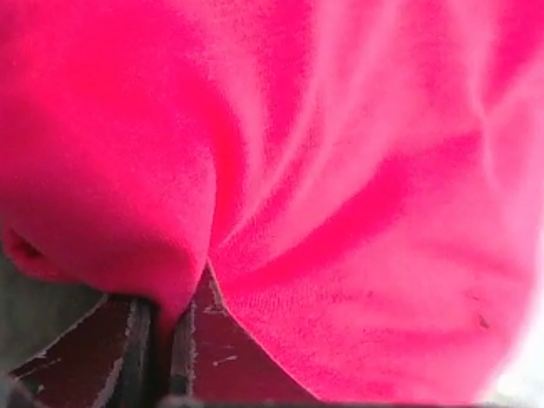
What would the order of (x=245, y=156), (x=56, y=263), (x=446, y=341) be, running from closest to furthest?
(x=56, y=263) → (x=245, y=156) → (x=446, y=341)

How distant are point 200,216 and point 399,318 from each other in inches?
3.87

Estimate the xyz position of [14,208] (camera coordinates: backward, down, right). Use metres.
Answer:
(-0.108, 0.001, -0.044)

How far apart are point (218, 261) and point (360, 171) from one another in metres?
0.057

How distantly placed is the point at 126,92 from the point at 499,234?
166 mm

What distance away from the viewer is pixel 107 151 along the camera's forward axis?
11.0cm

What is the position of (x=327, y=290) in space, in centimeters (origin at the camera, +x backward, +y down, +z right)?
(-17.7, 2.3, 1.4)

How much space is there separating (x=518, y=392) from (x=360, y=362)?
1.055ft

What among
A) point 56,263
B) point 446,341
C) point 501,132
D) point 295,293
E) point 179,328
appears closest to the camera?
point 179,328

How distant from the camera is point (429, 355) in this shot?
21.2 centimetres

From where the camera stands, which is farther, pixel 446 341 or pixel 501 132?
pixel 501 132

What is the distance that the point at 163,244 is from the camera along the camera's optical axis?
116 mm

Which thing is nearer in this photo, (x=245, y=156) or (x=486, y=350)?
(x=245, y=156)

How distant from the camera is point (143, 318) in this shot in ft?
0.333

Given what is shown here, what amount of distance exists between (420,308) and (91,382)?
0.489 ft

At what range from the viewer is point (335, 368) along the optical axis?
0.180 meters

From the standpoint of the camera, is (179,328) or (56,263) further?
(56,263)

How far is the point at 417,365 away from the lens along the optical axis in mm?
207

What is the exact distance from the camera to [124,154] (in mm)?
113

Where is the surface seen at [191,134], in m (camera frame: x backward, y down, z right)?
(-0.127, -0.014, -0.016)

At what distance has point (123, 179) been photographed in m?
0.112

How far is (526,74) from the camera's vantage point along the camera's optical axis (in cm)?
24.3

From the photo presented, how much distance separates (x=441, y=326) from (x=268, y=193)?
0.093 m
